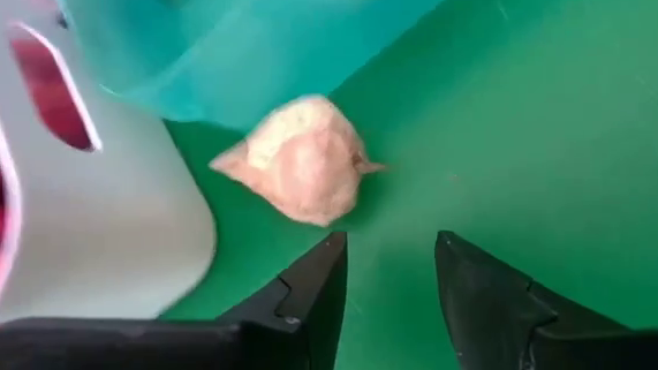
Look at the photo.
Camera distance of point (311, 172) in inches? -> 4.5
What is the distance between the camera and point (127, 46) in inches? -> 5.5
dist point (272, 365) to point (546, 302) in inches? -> 1.9
